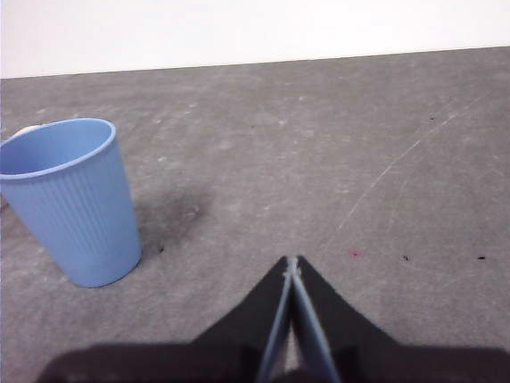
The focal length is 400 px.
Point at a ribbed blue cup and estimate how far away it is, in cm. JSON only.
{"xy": [64, 185], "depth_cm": 24.2}
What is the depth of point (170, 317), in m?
0.270
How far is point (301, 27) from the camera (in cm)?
70.1
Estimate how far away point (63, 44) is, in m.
0.766
